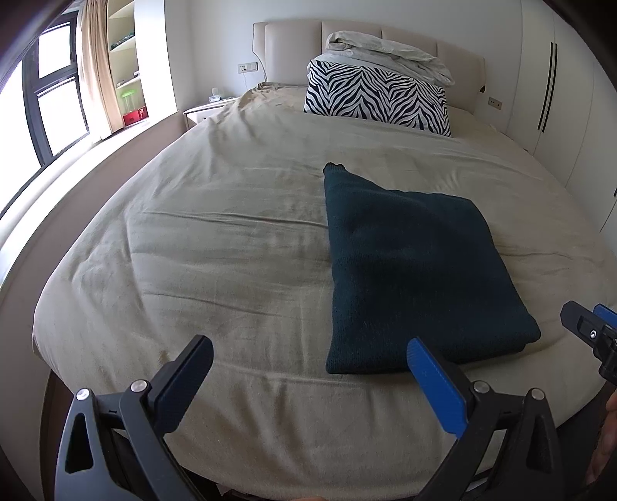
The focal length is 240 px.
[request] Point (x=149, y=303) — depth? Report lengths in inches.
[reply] 8.9 inches
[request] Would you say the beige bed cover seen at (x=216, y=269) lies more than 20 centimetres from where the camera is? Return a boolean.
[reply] true
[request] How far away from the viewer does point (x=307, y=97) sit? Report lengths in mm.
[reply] 774 millimetres
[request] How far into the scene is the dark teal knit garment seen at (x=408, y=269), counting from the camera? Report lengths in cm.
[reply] 21.9 centimetres
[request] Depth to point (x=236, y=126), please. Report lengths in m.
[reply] 0.650 metres
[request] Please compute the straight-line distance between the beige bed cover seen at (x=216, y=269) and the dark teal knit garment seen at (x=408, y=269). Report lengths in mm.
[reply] 210 millimetres
